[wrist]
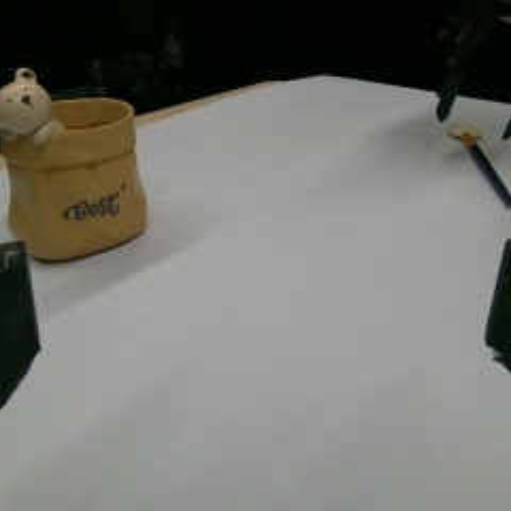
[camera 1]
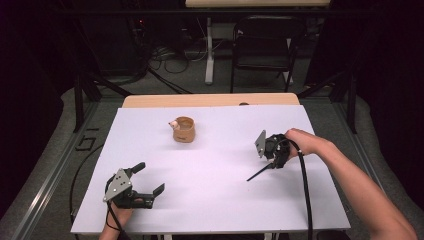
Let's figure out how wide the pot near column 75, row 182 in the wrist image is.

Around 2.7 inches across.

